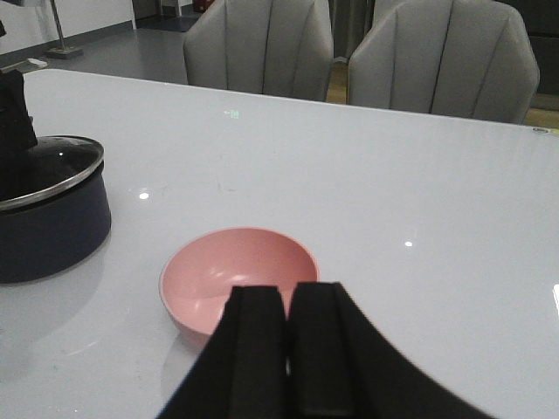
Range to the point at (231,333) (centimetres)? Answer: I'd say 9.1 centimeters.
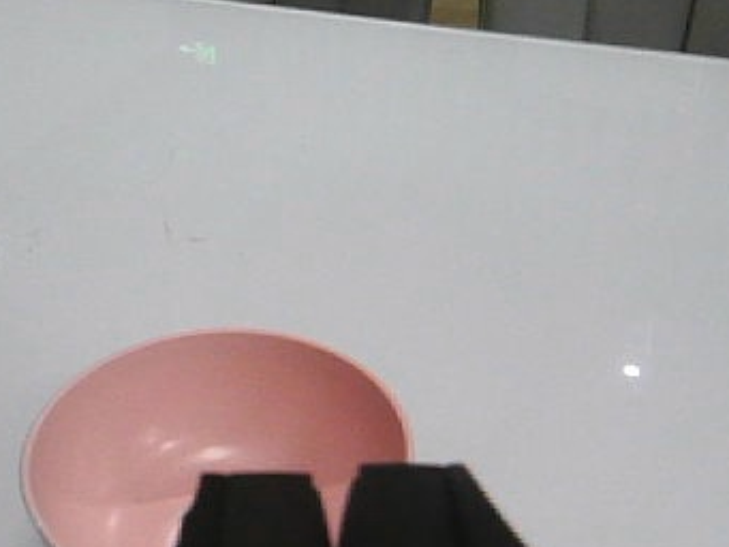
Range to the point at (148,511) (centimetres)? Answer: I'd say 39.5 centimeters.
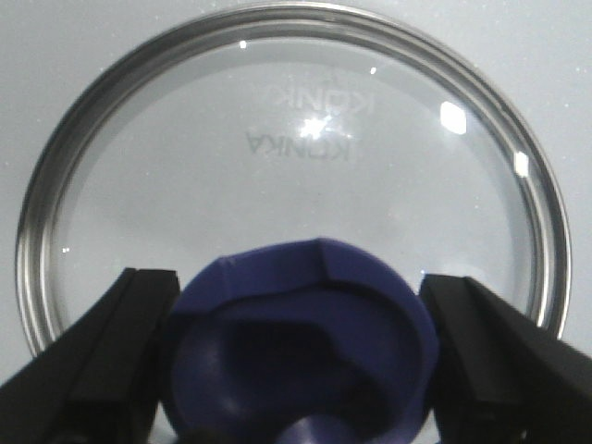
Range to the point at (316,364) (centimetres)? Answer: I'd say 9.0 centimeters.
